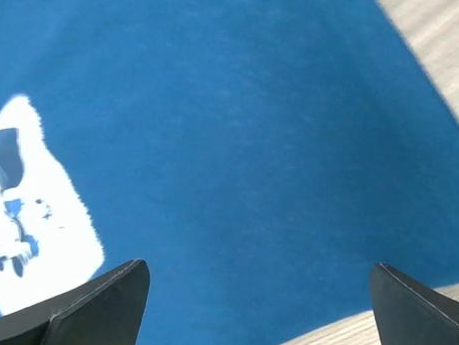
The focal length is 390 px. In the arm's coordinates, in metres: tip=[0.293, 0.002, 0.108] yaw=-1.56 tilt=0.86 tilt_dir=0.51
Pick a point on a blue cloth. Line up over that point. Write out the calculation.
Blue cloth: pixel (252, 138)
Going straight down, the gripper lands at: (336, 236)
Offset right in the image ~ -0.054 m
Offset up in the image ~ 0.058 m
Image right, in the arm's axes = (cos(yaw), sin(yaw)) = (cos(-1.56), sin(-1.56)) = (0.011, -1.000)
Image up, in the arm's axes = (-sin(yaw), cos(yaw)) = (1.000, 0.011)
Move = offset right * image right + offset up * image up = -0.054 * (0.011, -1.000) + 0.058 * (1.000, 0.011) = (0.057, 0.055) m
New position = tip + move = (0.293, 0.002) + (0.057, 0.055) = (0.350, 0.057) m
Length of the move = sqrt(0.057**2 + 0.055**2) = 0.079 m
Lined up before the move (within 0.02 m)? 0.079 >= 0.02, so no
